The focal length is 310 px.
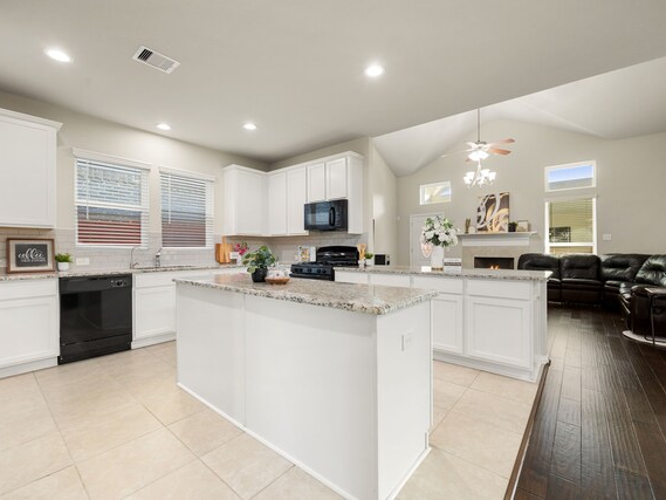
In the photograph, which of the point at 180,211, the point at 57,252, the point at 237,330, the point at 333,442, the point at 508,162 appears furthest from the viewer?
the point at 508,162

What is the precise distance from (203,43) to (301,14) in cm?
89

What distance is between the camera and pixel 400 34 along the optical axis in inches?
97.1

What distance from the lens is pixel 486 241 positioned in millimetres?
7771

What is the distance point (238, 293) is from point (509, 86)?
3.42 metres

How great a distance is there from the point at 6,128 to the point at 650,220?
394 inches

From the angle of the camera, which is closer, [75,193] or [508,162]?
[75,193]

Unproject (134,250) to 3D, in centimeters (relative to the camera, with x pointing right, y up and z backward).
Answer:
(-274, 0, -423)

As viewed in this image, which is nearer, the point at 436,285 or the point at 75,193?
the point at 436,285

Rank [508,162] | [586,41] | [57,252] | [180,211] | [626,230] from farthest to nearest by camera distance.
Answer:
[508,162], [626,230], [180,211], [57,252], [586,41]

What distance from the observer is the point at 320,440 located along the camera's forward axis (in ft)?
5.19

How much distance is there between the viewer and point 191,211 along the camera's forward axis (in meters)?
4.92

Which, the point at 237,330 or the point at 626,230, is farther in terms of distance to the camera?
the point at 626,230

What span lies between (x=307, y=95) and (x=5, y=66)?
2.79m

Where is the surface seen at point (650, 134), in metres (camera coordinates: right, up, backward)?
(6.28, 2.29, -6.16)

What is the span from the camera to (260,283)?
2.14 m

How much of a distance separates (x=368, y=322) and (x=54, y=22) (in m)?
3.14

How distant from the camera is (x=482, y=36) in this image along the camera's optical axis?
2.49m

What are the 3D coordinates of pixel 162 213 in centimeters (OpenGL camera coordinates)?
(-253, 54, -456)

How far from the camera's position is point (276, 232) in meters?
5.54

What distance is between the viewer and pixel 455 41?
2.55 metres

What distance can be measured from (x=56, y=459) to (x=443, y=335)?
306 centimetres

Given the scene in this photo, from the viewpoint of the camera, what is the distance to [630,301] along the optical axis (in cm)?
414
